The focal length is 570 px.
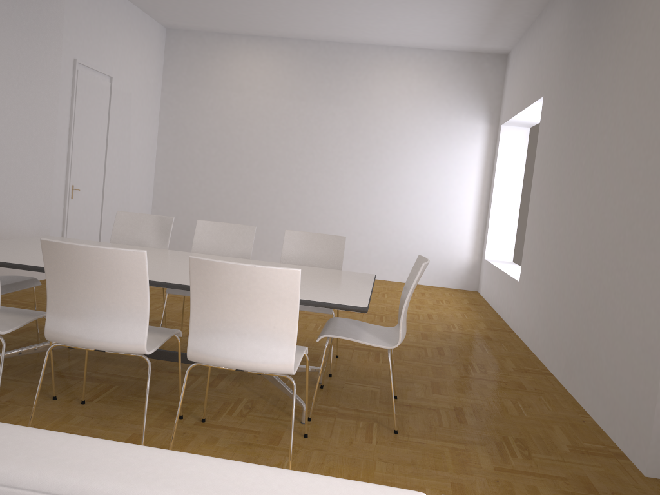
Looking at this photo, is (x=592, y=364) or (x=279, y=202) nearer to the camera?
(x=592, y=364)

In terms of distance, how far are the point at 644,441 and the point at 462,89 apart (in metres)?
6.38

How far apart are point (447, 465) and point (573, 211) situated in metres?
2.53

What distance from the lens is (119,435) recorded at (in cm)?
271

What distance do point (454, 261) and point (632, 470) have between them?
5739 mm

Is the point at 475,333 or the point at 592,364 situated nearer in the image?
the point at 592,364

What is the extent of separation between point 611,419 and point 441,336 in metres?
2.19

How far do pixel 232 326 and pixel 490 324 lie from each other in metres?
4.42

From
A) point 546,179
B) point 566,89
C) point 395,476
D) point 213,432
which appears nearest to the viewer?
point 395,476

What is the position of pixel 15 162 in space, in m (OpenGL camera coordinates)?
(-3.01, 0.70, -5.46)

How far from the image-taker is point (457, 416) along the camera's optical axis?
3.42 meters

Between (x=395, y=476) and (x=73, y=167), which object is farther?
(x=73, y=167)

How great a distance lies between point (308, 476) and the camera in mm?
796

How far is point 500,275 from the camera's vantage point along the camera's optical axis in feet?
23.1

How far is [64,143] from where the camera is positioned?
6.52 meters

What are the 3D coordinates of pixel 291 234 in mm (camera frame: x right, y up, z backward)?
(-300, 10, -4392)

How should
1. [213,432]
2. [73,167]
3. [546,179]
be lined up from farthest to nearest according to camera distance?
[73,167], [546,179], [213,432]

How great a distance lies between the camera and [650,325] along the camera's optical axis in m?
2.99

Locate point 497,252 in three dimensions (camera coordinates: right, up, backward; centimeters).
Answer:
(243, -24, -829)

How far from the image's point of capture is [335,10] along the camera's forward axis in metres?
7.12

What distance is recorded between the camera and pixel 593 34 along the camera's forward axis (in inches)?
176

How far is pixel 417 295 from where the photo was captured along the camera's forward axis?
7643mm

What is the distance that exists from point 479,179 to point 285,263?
5.27 meters
